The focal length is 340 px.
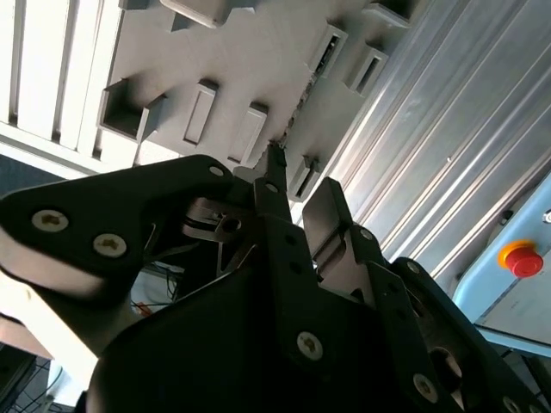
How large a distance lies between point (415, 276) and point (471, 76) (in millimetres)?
250

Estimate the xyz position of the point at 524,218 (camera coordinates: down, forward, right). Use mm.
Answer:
(15, 320, 237)

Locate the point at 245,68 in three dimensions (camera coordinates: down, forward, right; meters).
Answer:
(-0.114, 0.287, -0.024)

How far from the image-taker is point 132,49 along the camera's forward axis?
282mm

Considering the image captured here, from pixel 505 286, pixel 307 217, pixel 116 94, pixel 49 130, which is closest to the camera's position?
pixel 307 217

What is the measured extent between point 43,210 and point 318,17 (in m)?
0.259

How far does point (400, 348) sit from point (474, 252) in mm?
368

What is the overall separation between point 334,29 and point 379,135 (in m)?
0.110

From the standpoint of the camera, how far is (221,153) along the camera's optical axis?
12.86 inches

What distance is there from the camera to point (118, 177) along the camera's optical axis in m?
0.088

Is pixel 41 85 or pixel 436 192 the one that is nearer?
pixel 41 85

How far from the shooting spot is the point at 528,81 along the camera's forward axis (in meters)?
0.291

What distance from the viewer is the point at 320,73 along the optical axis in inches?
10.47

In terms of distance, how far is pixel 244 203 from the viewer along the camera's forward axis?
0.386 ft

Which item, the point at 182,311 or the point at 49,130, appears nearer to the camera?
the point at 182,311

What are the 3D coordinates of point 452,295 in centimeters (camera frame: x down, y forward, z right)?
(10.4, 38.2, 20.1)

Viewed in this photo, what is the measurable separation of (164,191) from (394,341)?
0.226 feet

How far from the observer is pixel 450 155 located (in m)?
0.328

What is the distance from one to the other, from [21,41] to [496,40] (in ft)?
1.299

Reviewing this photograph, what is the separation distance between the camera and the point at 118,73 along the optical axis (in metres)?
0.293

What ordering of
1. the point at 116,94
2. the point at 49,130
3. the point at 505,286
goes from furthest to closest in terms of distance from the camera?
1. the point at 505,286
2. the point at 49,130
3. the point at 116,94

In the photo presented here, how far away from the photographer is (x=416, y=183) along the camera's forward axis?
344 mm

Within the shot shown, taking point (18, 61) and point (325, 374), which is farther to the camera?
point (18, 61)
